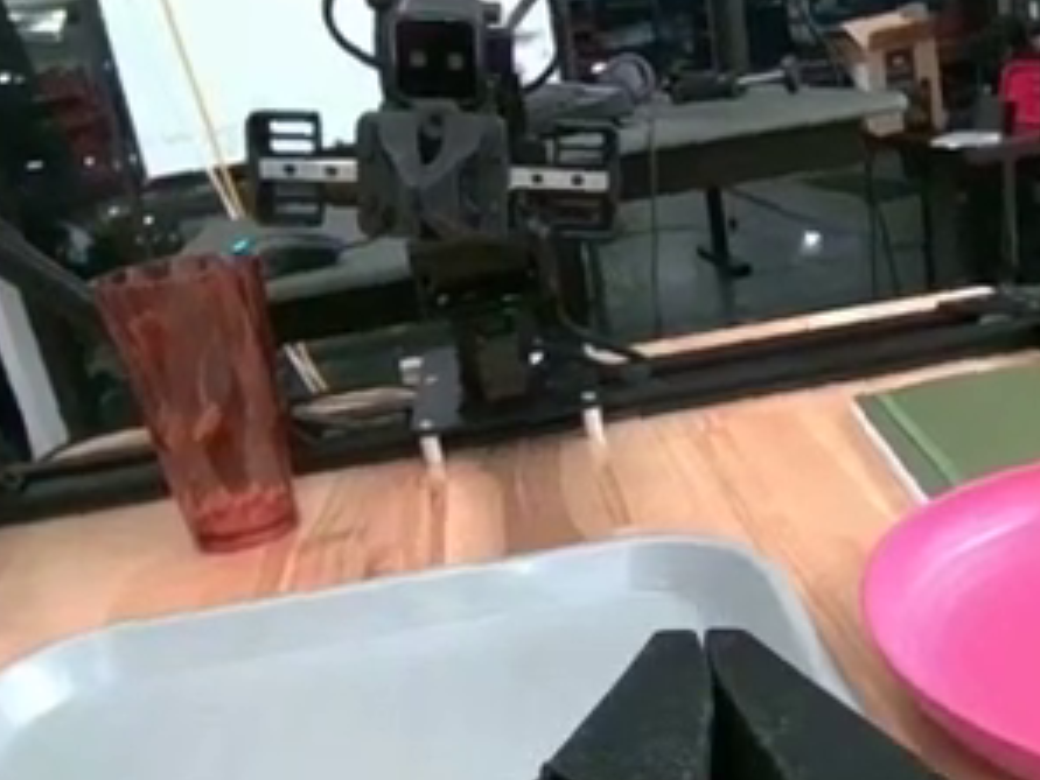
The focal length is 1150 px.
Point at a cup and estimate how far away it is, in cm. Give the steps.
Location: (183, 306)
Edge pixels: (173, 261), (244, 546)
Size in the image = √((244 - 173)² + (546 - 261)²) = 294 px
True size ≈ 16.1 cm
Distance from the camera = focal length × true size / size in the image = 1150 × 16.1 / 294 = 63.0 cm
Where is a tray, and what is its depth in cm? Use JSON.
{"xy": [239, 760], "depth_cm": 43.5}
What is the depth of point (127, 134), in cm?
287.8
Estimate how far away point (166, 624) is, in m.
0.509
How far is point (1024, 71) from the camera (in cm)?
238.8
